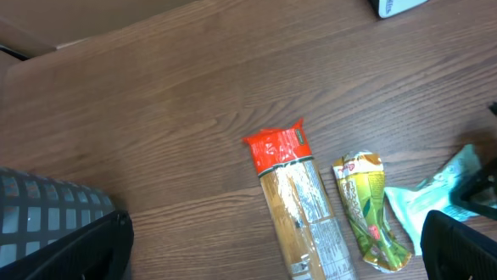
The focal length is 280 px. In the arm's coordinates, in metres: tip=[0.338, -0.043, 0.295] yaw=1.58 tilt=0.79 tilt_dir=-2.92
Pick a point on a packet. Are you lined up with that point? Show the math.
Packet: at (311, 241)
Going straight down, the gripper lands at: (316, 219)
Offset right in the image: about -0.006 m
Offset up in the image: about -0.026 m
Image right, in the arm's axes = (cos(yaw), sin(yaw)) = (cos(1.58), sin(1.58)) = (-0.009, 1.000)
Image up, in the arm's axes = (-sin(yaw), cos(yaw)) = (-1.000, -0.009)
Move = offset right * image right + offset up * image up = -0.006 * (-0.009, 1.000) + (-0.026) * (-1.000, -0.009) = (0.026, -0.006) m
New position = tip + move = (0.338, -0.043) + (0.026, -0.006) = (0.364, -0.049) m
Length of the move = sqrt(0.026^2 + (-0.006)^2) = 0.027 m
Lined up (within 0.02 m)? 0.027 >= 0.02, so no
